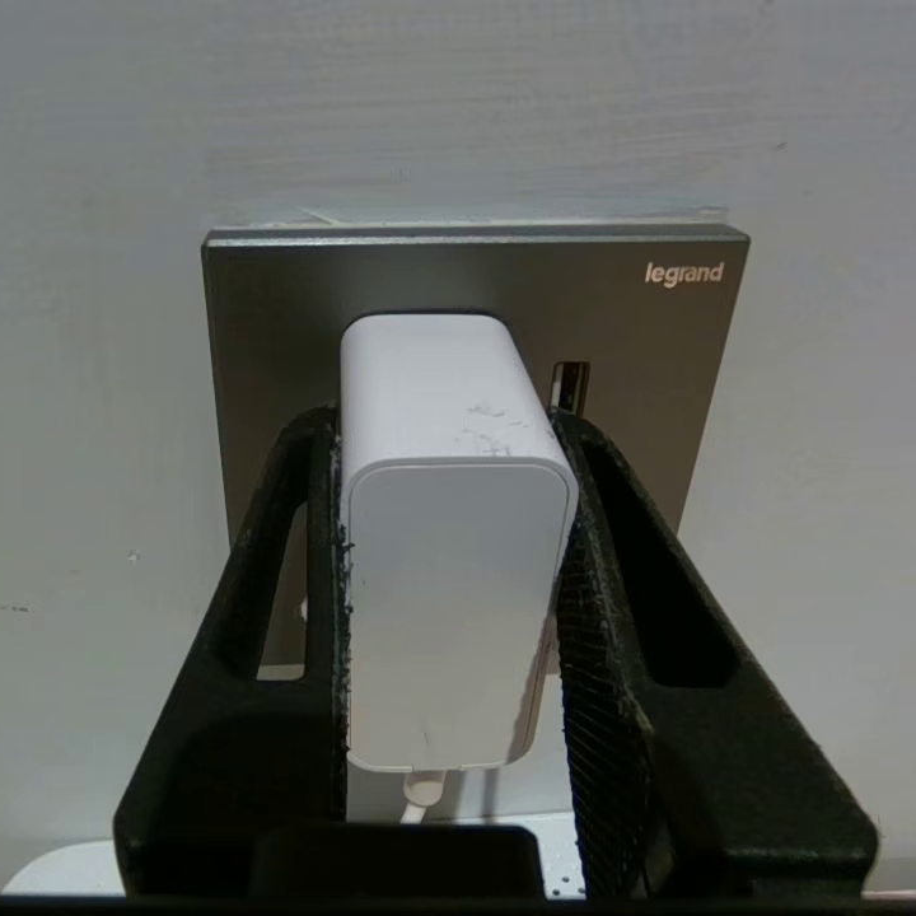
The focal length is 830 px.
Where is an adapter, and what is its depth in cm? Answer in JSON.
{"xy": [447, 509], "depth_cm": 10.5}
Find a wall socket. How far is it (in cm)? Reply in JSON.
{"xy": [663, 332], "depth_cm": 14.2}
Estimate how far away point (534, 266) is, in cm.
13.5
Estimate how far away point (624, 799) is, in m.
0.080
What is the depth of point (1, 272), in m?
0.138
